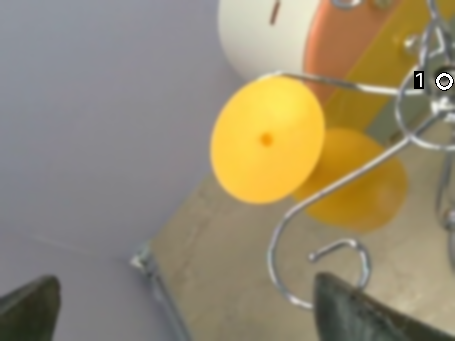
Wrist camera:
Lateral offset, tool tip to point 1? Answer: right: 11.6 cm
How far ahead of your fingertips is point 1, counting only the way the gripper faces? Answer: 9.1 cm
